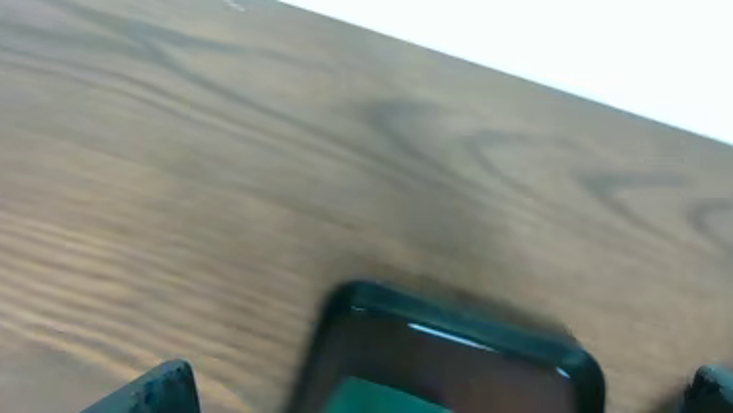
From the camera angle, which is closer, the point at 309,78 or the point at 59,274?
the point at 59,274

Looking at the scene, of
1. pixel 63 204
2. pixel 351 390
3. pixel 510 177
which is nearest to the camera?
pixel 351 390

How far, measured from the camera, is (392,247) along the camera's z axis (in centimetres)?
46.4

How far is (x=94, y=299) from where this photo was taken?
0.42m

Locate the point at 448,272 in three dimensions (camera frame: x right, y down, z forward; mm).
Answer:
(61, 48, 458)

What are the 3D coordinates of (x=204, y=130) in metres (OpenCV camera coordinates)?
(-0.122, -0.058, 0.498)

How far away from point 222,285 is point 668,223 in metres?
0.35

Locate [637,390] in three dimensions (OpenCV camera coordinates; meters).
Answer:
(0.189, 0.129, 0.427)

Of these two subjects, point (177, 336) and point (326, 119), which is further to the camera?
point (326, 119)

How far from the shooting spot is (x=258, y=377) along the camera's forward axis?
40.7 cm

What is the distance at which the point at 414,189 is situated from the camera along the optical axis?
1.613 ft

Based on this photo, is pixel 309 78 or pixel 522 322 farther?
pixel 309 78

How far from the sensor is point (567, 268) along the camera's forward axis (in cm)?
47.0

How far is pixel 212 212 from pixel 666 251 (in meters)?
0.35

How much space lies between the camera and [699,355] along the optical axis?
1.458 ft

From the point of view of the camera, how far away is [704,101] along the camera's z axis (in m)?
0.53

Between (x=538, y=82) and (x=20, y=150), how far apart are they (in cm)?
41.9

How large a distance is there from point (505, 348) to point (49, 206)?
1.053 ft

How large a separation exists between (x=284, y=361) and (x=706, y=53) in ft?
1.35

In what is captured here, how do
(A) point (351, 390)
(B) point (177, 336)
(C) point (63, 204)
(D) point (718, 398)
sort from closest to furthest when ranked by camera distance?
(D) point (718, 398) → (A) point (351, 390) → (B) point (177, 336) → (C) point (63, 204)

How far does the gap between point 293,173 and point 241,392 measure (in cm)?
16.4

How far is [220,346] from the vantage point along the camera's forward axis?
41.5 cm

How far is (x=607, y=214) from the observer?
50.1 cm
